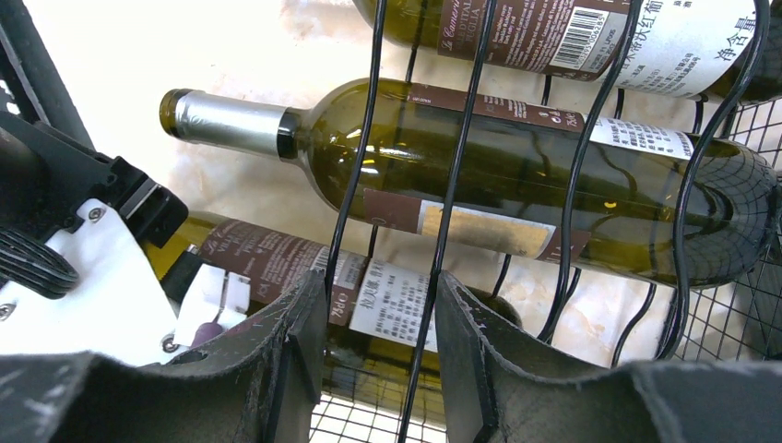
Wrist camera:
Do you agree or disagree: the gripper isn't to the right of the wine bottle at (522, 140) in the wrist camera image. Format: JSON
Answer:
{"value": "agree"}
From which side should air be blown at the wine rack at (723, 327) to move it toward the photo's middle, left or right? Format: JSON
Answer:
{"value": "right"}
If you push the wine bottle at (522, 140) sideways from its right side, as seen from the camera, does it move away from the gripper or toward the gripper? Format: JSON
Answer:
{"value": "toward the gripper"}
